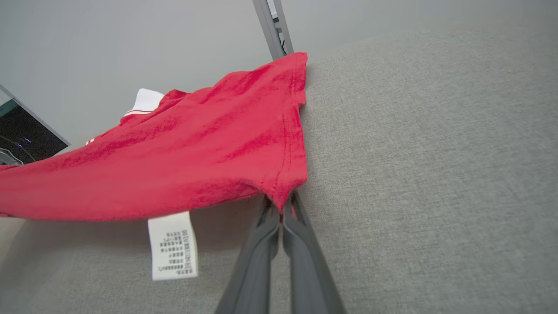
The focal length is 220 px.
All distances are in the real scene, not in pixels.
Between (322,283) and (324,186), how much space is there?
104mm

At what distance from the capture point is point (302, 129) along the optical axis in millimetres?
190

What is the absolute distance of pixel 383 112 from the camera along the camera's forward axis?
190 mm

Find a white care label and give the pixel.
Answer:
[172, 244]

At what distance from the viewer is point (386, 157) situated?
0.157 m

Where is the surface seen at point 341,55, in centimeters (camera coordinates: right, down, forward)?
(9.5, -17.9, 32.0)

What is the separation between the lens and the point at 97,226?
0.216 metres

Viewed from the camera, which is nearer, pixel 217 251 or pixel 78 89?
pixel 217 251

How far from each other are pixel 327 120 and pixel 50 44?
3.070 feet

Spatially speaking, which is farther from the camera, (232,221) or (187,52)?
(187,52)

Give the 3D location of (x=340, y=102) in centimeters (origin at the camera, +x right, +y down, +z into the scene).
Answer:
(6.3, -7.4, 22.0)

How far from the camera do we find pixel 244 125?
0.226 meters

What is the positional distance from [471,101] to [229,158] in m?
0.206

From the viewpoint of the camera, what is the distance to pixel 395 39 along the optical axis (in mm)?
301

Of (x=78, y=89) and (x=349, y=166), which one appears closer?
(x=349, y=166)

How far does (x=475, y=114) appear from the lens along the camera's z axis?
0.158 meters

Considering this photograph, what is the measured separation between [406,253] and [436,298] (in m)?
0.024

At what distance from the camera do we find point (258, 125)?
21.7 cm
